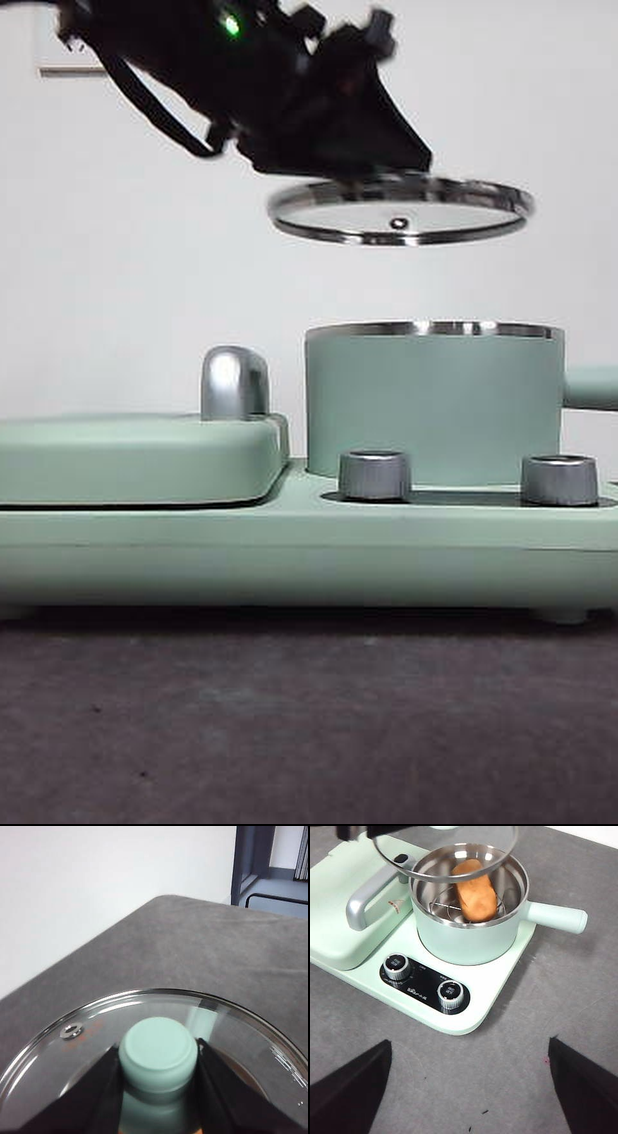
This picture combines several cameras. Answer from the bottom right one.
Measured only along the gripper's pointing direction, how far away from the fingertips is the orange-brown potato at (474,891), in cm? Digits only.
Answer:
28.2
In the wrist cam, what up/down offset separates the end effector's pointing axis from the orange-brown potato at (474,891), in cm? Digits only. Positive means up.
Answer:
4.3
What's the horizontal offset of the orange-brown potato at (474,891) from the tool tip in this view, in cm? Digits only. Count right as positive.
Answer:
0.7
